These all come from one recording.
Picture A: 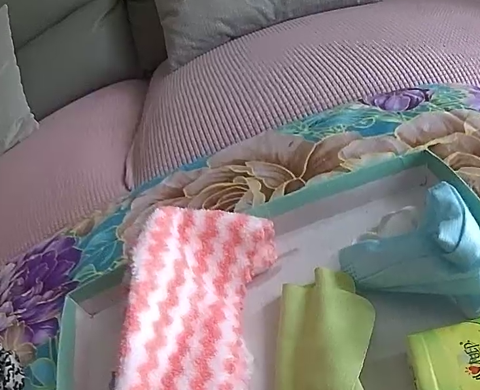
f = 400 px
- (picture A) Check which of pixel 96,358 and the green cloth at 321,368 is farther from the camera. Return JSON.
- {"estimate": "pixel 96,358"}
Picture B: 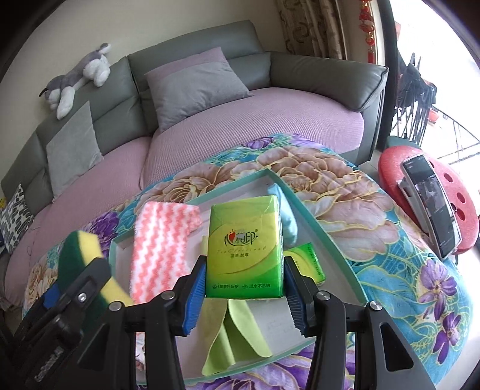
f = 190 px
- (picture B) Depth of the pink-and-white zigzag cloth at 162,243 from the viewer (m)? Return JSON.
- {"estimate_m": 0.221}
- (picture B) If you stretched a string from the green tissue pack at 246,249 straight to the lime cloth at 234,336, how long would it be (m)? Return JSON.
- {"estimate_m": 0.114}
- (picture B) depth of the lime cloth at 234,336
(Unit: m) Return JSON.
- {"estimate_m": 0.154}
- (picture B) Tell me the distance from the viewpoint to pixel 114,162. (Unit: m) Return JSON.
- {"estimate_m": 0.582}
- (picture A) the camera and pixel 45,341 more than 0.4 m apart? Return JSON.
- {"estimate": false}
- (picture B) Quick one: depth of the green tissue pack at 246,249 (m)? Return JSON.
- {"estimate_m": 0.105}
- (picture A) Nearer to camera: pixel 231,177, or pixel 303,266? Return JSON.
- {"estimate": "pixel 303,266"}
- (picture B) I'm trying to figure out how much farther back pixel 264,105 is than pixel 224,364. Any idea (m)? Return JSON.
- {"estimate_m": 0.429}
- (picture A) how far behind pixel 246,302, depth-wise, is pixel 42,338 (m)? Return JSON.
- {"estimate_m": 0.057}
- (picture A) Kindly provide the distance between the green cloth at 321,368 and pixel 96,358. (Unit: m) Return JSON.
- {"estimate_m": 0.176}
